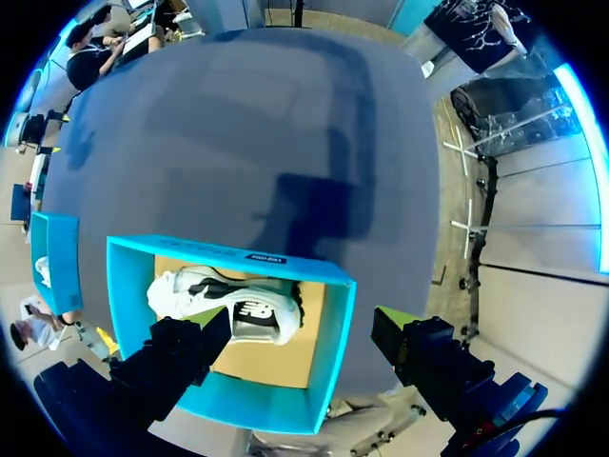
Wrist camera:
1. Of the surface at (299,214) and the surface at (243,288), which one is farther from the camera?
surface at (299,214)
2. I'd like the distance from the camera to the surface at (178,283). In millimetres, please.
281
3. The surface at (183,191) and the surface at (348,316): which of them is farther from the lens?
surface at (183,191)
